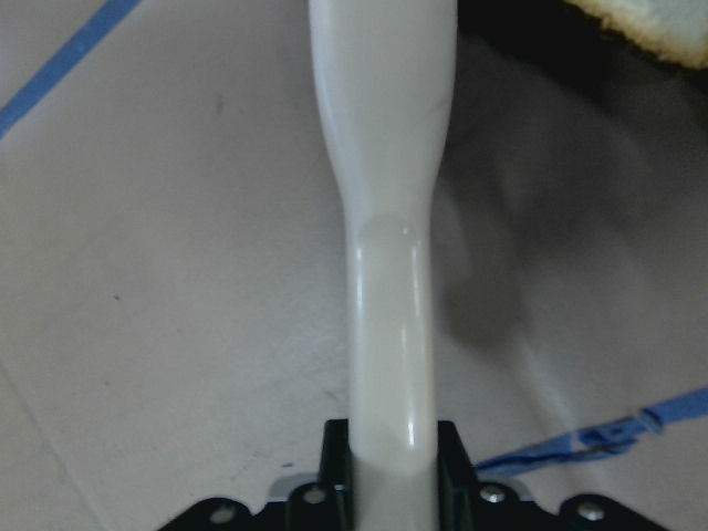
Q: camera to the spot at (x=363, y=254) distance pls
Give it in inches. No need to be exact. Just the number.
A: 5
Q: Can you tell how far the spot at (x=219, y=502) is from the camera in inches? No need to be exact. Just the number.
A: 4
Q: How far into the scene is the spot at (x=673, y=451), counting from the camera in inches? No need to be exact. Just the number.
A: 7
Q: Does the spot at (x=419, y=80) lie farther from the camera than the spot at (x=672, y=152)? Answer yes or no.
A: no
